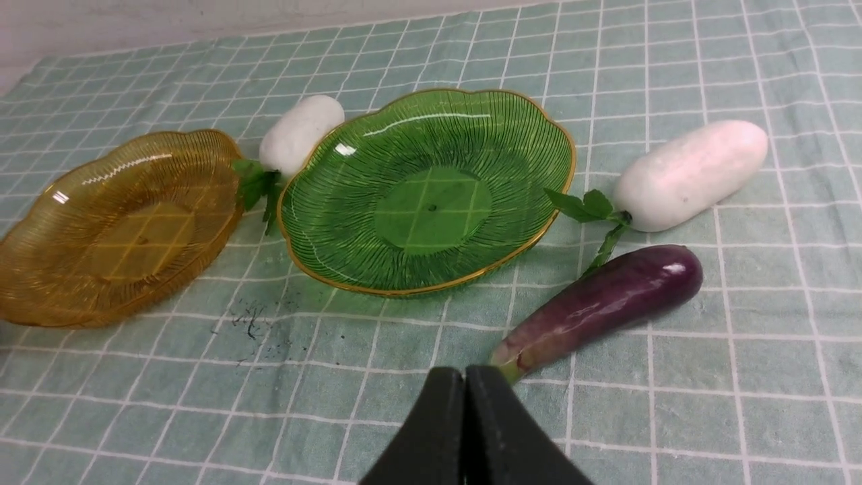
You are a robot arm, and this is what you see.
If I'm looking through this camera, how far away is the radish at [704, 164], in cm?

43.4

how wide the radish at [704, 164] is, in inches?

2.2

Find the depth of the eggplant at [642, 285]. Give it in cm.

38.5

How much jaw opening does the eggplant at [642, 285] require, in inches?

1.5

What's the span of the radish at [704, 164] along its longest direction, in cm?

12.0

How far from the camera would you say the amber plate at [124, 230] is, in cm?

61.7

